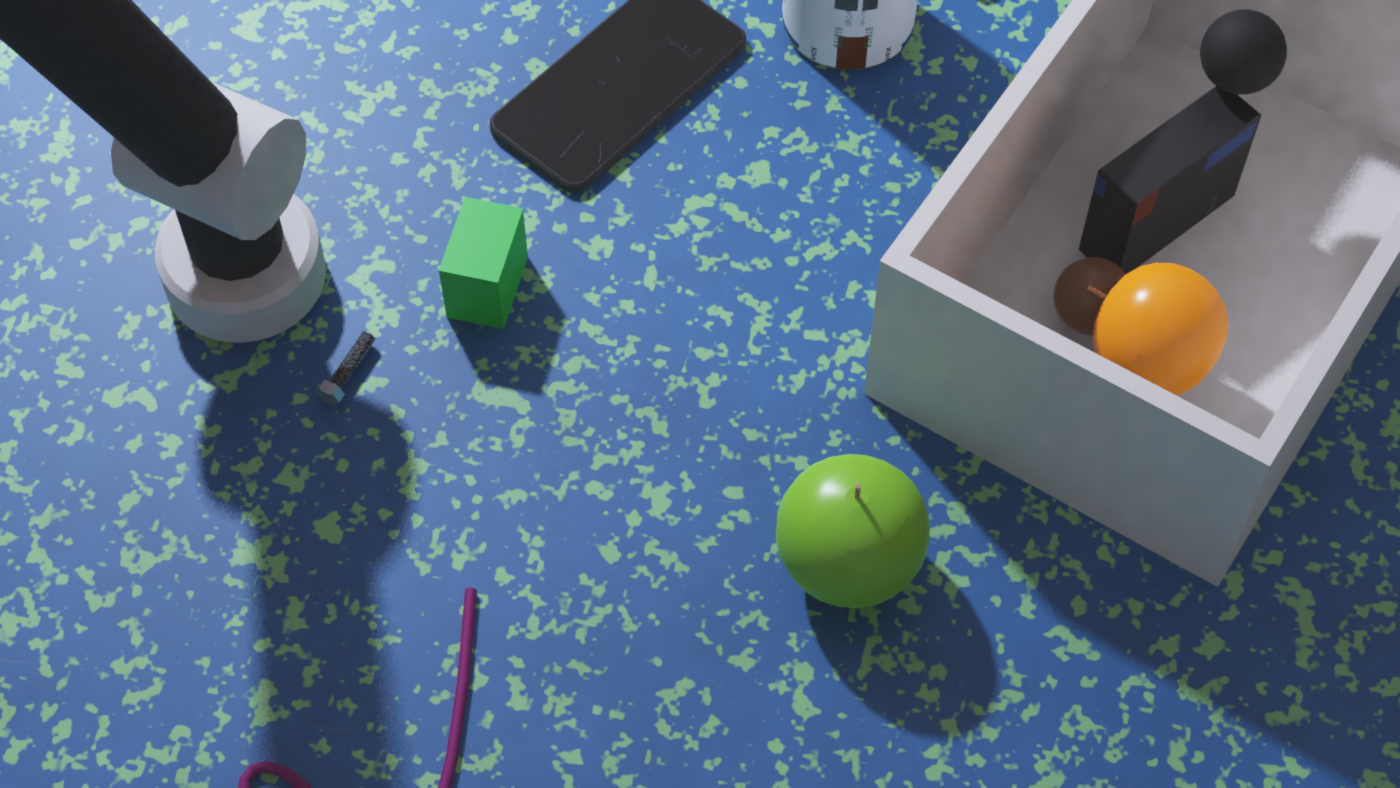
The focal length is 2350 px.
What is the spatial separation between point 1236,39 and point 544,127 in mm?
367

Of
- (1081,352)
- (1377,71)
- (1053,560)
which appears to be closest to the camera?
(1081,352)

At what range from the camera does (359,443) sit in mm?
1180

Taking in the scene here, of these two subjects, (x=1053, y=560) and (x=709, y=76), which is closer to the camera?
(x=1053, y=560)

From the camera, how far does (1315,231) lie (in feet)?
4.085

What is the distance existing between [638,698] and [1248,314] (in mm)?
379

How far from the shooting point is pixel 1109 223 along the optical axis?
1.198 meters

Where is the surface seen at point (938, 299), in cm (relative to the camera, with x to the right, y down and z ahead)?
(11.0, -4.4, 109.0)

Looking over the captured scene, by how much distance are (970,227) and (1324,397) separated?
0.629ft

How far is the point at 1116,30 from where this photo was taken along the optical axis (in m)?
1.252

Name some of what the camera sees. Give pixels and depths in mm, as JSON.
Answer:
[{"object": "box", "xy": [1169, 180], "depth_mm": 1174}, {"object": "block", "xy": [484, 262], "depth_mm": 1184}]

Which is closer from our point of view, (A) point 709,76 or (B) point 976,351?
(B) point 976,351

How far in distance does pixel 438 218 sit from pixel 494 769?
315mm

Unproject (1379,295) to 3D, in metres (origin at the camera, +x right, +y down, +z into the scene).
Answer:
(0.327, -0.047, 1.131)

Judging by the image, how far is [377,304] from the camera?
4.013 ft

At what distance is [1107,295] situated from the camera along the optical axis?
116.2 cm

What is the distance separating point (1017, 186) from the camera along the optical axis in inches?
48.30

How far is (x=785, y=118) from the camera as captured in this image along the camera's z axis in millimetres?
1286
